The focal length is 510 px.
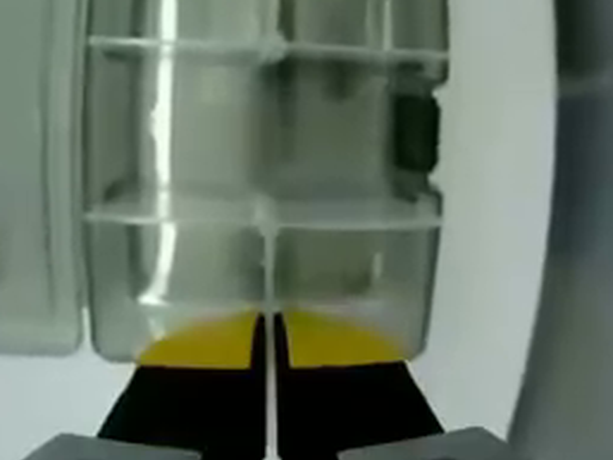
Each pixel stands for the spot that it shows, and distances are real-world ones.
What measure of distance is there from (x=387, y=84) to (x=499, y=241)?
9.3 centimetres

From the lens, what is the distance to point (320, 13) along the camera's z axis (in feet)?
0.62

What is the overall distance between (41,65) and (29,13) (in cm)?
1.9

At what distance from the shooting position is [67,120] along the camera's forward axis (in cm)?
15.5

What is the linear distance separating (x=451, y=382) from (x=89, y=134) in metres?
0.20

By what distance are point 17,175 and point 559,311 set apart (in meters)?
0.27

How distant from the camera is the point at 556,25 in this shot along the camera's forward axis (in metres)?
0.23

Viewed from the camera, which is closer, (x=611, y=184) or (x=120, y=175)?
(x=120, y=175)

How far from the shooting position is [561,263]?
25.5 cm

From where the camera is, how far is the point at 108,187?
169mm

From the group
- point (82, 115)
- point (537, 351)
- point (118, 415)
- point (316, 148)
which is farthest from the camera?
point (537, 351)

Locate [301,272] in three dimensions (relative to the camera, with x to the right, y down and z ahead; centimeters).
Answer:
(-0.2, 1.8, 21.4)

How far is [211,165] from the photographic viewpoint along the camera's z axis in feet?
0.65

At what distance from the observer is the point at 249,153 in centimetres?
19.8

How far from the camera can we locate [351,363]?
92mm

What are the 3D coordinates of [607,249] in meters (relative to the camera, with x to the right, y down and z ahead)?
(0.158, 0.020, 0.236)

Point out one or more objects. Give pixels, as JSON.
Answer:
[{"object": "clear plastic organizer box", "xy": [265, 113]}]

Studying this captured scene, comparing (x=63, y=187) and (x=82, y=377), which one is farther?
(x=82, y=377)
